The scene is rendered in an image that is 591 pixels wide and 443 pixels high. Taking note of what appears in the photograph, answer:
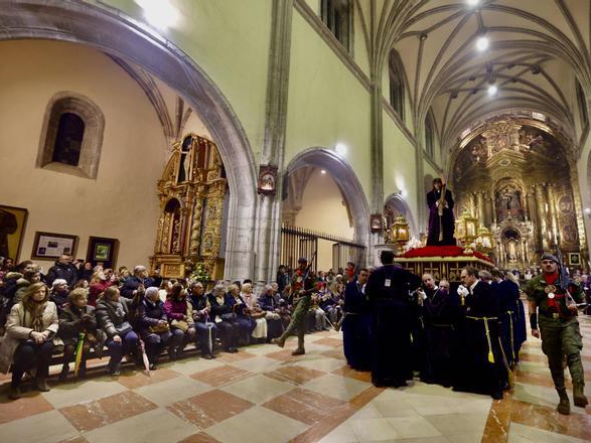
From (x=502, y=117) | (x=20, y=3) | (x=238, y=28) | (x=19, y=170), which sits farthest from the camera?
(x=502, y=117)

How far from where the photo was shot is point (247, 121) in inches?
299

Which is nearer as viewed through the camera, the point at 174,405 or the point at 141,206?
the point at 174,405

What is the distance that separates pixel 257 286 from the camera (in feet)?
23.7

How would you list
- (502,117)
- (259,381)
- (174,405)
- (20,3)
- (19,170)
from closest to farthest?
(174,405), (259,381), (20,3), (19,170), (502,117)

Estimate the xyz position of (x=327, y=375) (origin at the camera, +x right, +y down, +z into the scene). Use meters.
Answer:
(0.40, 1.89, 3.97)

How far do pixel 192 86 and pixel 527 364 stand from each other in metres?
7.68

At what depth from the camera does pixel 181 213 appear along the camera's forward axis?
38.7ft

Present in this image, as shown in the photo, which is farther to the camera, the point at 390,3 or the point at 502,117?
the point at 502,117

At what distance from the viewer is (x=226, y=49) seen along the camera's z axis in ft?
23.9

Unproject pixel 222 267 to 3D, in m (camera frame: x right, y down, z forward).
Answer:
(-2.38, 1.50, 10.67)

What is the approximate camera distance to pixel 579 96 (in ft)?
58.1

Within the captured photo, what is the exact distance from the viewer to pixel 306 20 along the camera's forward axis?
9.74 m

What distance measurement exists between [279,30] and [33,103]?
24.8 feet

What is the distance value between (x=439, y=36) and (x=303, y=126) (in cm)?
1129

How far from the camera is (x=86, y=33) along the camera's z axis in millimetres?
5419

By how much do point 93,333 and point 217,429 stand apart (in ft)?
7.93

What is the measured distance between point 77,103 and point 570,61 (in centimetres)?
2029

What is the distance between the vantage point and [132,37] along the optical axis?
5749 millimetres

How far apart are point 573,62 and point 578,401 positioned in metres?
17.4

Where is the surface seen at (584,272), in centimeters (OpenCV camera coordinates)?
(1746, 307, 1891)

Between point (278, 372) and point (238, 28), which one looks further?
point (238, 28)

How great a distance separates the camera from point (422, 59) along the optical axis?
1641 centimetres
